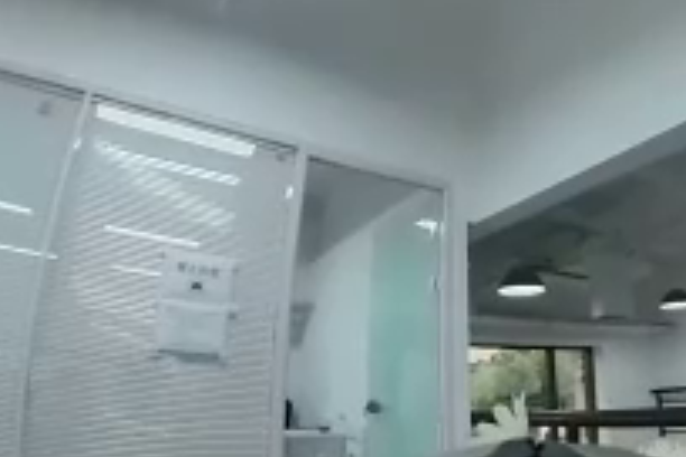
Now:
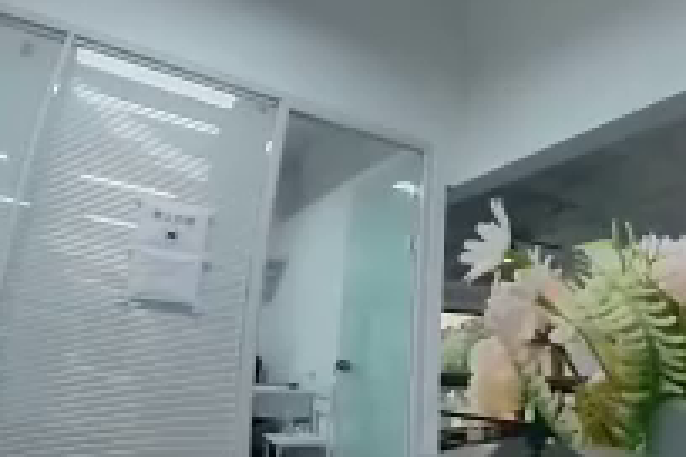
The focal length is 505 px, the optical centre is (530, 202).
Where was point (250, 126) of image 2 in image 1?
[270, 173]
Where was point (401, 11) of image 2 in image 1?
[413, 53]
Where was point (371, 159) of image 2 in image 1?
[391, 200]
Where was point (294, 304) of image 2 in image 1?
[322, 347]
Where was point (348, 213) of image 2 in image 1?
[371, 254]
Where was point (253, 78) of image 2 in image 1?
[271, 127]
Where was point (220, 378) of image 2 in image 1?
[250, 424]
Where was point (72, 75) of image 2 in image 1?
[92, 131]
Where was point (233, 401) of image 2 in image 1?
[265, 447]
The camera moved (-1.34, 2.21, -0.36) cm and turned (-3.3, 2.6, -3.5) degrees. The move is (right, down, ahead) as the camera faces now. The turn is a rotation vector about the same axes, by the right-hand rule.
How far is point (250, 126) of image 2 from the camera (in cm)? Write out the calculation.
Match in image 1: (270, 173)
Lens distortion: too large to triangulate
Depth ≈ 241.6 cm
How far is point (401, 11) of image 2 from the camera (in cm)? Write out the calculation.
Match in image 1: (413, 53)
Lens distortion: too large to triangulate
Depth ≈ 320.0 cm
